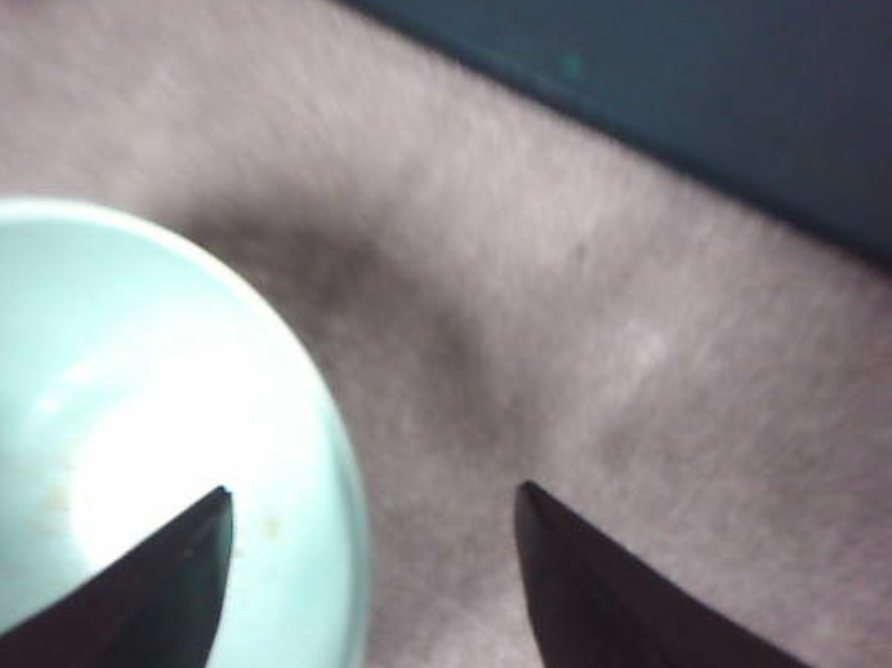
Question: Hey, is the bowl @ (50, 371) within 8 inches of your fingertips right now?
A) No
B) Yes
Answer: B

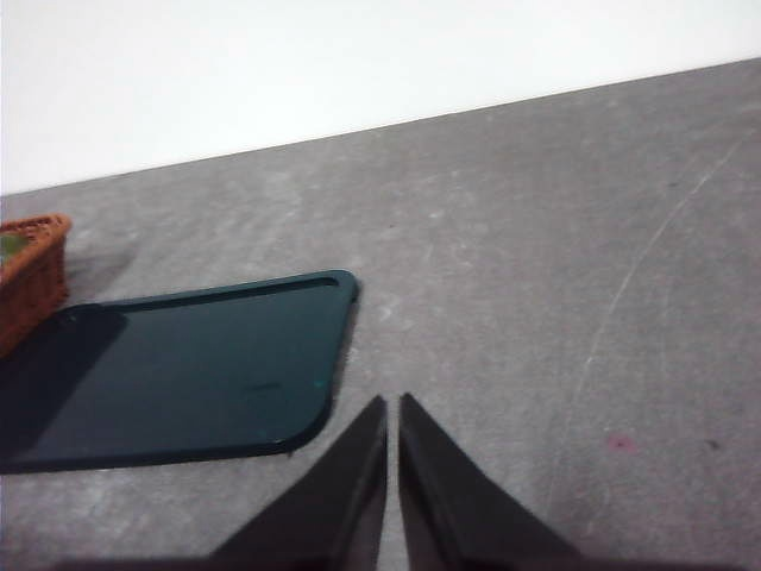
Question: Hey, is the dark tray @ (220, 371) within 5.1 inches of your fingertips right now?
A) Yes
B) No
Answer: B

